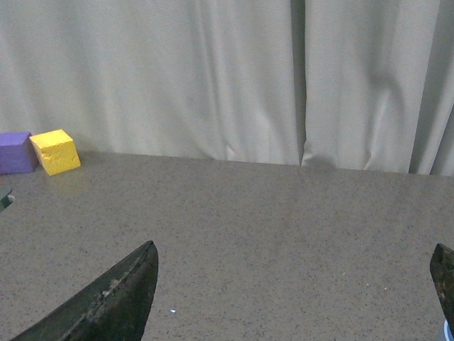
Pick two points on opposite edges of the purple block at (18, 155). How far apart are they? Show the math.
Physical size ≈ 7.6 cm
Opposite edges: (17, 132), (19, 173)
Apparent size = √((19 − 17)² + (173 − 132)²) = 41 px
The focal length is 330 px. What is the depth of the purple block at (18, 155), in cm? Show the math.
Distance from the camera = focal length × physical size ÷ apparent size = 330 × 7.6 ÷ 41 = 61.2 cm
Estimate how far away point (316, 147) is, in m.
0.652
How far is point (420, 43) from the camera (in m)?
0.535
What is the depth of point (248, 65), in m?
0.579
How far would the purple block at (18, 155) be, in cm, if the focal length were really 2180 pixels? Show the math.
Distance from the camera = focal length × physical size ÷ apparent size = 2180 × 7.6 ÷ 41 = 404.1 cm
